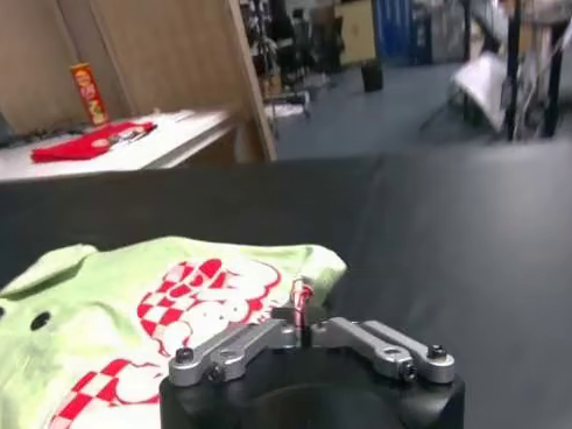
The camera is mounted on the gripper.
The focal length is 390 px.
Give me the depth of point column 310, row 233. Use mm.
343 mm

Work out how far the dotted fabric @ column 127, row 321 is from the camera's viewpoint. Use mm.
242 mm

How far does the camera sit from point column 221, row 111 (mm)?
1083 mm

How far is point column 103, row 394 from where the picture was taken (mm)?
194 mm

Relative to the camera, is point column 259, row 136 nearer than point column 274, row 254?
no

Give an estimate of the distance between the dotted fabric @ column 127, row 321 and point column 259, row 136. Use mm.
1021 mm

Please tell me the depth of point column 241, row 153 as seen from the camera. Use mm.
1241 mm

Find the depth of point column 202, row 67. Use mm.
1411 mm

